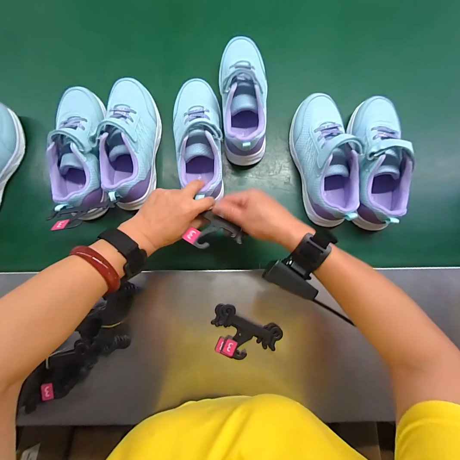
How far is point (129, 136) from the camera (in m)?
0.387
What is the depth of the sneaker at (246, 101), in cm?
44.0
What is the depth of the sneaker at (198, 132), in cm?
42.0
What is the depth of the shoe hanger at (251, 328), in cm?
39.4
